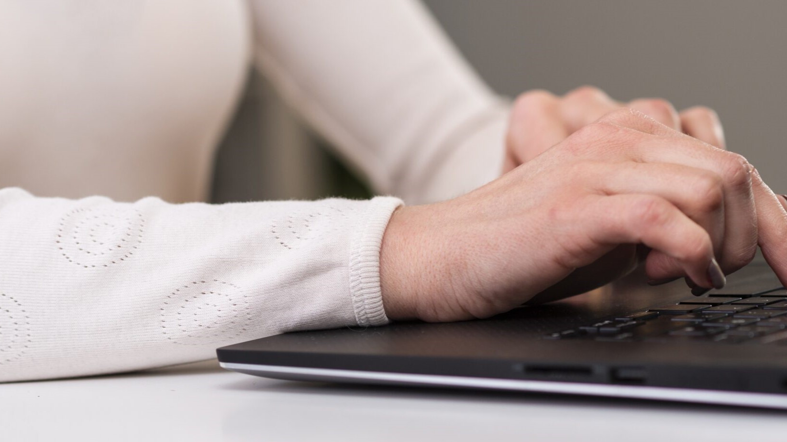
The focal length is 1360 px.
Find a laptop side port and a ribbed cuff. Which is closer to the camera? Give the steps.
Laptop side port: pixel (557, 371), depth ≈ 55.3 cm
Ribbed cuff: pixel (370, 263), depth ≈ 66.5 cm
Comparison: 55.3 < 66.5
Closer: laptop side port
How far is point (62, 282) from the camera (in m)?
0.69
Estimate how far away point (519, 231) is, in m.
0.63
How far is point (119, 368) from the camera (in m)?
0.69
